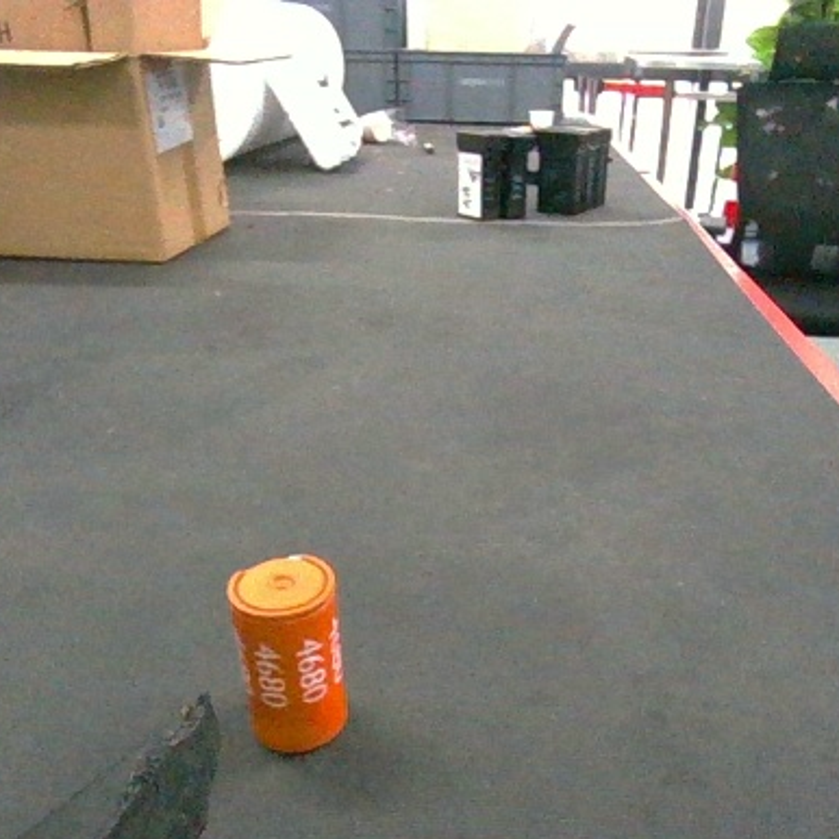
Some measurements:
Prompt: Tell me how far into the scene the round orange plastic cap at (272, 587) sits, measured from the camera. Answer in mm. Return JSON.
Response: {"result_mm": 370}

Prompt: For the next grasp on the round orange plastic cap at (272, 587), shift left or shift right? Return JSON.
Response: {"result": "left"}

